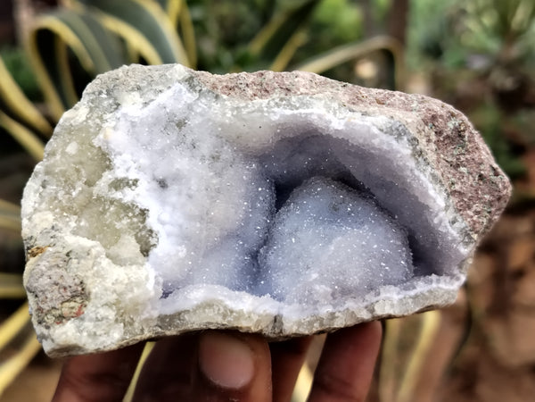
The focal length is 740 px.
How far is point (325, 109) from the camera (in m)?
0.178
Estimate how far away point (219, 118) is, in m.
0.183
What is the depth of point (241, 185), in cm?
19.2
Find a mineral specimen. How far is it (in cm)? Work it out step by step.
Position in the image: (247, 208)
Opposite edges: (26, 226), (507, 183)
Span in the image = sqrt((507 - 26)^2 + (226 - 183)^2) = 483 px
Physical span ≈ 12.0 cm
Depth = focal length * physical span / span in the image = 740 * 12.0 / 483 = 18.4 cm
